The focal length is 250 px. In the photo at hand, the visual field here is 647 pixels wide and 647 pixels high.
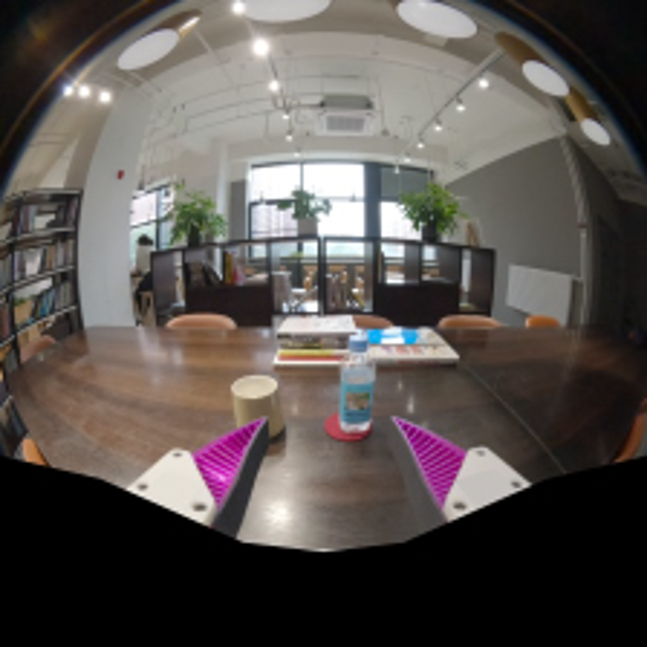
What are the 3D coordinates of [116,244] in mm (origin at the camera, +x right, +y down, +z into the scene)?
(-2467, -936, 2098)

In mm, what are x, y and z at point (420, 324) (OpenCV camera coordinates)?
(749, 17, 1879)

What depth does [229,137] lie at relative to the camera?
4.516 m

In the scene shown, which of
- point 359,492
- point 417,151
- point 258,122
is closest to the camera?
point 359,492

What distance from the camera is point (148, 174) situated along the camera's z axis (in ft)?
15.401

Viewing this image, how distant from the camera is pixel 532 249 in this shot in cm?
279.3

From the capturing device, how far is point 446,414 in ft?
1.474

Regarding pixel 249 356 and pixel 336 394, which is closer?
pixel 336 394

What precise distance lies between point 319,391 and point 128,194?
3.433m

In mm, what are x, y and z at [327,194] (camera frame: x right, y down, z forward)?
(89, -3204, 5779)

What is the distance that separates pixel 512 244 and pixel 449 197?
2.717 meters

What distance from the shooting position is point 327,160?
18.091 ft

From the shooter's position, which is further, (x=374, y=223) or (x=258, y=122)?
(x=374, y=223)

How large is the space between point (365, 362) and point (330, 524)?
9.75 inches

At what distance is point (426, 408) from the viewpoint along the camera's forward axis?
18.87 inches

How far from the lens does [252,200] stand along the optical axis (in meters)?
5.845

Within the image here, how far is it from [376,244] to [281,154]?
16.836 ft

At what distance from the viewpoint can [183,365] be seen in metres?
0.681

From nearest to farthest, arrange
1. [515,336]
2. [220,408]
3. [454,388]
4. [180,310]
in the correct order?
[220,408] → [454,388] → [515,336] → [180,310]

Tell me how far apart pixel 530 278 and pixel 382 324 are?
11.711ft

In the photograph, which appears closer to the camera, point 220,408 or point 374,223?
point 220,408

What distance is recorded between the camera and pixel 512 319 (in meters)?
3.507

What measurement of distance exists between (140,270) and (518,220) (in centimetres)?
590.3
